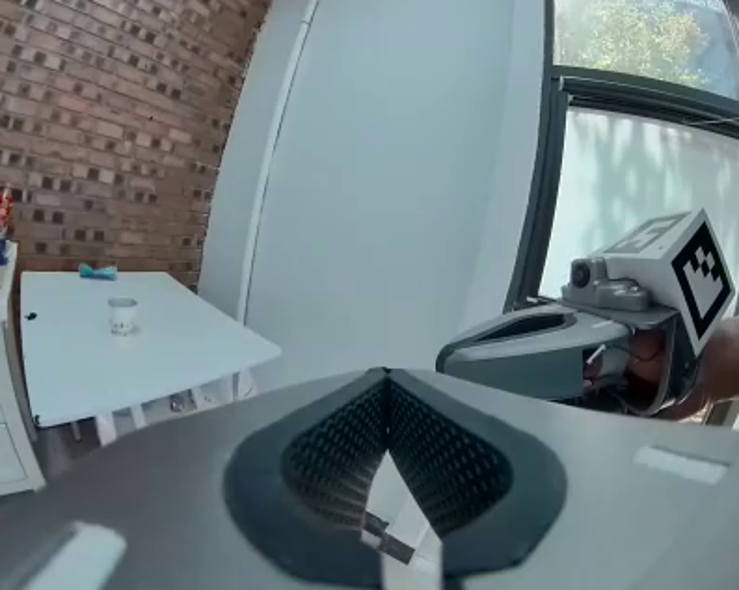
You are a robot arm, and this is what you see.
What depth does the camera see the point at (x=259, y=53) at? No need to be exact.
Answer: 108cm
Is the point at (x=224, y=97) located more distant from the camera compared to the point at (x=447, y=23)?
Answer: Yes
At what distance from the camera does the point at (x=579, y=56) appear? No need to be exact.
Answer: 68cm
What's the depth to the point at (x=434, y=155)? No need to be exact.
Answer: 76cm
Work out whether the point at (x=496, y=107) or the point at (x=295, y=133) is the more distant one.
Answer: The point at (x=295, y=133)
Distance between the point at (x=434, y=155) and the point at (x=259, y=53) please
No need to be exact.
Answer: 118cm
